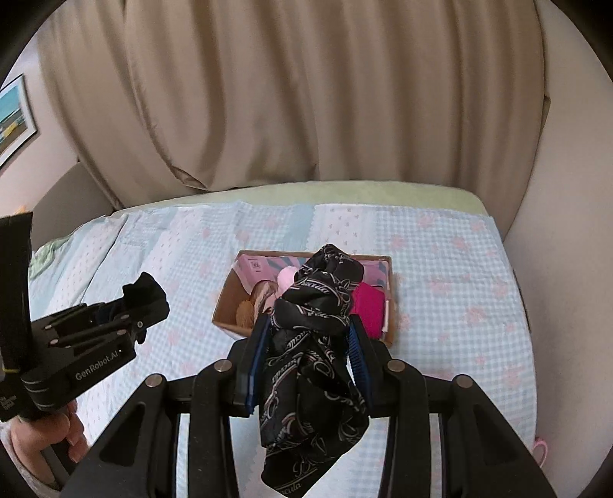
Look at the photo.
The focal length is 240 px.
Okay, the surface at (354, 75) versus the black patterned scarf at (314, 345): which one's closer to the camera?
The black patterned scarf at (314, 345).
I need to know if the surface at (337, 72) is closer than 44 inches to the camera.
Yes
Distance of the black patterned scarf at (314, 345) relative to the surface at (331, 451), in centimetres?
4.6 centimetres or so.
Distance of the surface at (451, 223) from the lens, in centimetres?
Its depth is about 55.1 centimetres.
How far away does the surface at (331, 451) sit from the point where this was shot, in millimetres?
It's 68 millimetres away.
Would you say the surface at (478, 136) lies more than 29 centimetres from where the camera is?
Yes
